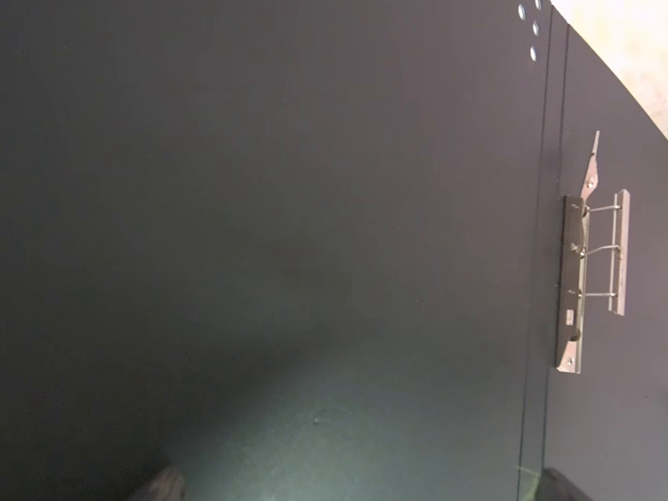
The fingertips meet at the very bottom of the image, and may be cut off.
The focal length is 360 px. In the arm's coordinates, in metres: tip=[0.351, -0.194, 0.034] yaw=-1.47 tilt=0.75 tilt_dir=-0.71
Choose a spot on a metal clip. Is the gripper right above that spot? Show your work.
Metal clip: at (577, 252)
Where the gripper would land: (300, 449)
Gap right in the image ≈ 0.185 m
Gap up in the image ≈ 0.072 m
Image right, in the arm's axes = (cos(yaw), sin(yaw)) = (cos(-1.47), sin(-1.47)) = (0.101, -0.995)
Image up, in the arm's axes = (-sin(yaw), cos(yaw)) = (0.995, 0.101)
Move = gap right × image right + gap up × image up = 0.185 × (0.101, -0.995) + 0.072 × (0.995, 0.101) = (0.090, -0.177) m
New position = tip + move = (0.351, -0.194) + (0.090, -0.177) = (0.441, -0.371) m
Length of the move = √(0.090² + (-0.177)²) = 0.199 m
Lined up (within 0.02 m)? 0.199 ≥ 0.02, so no
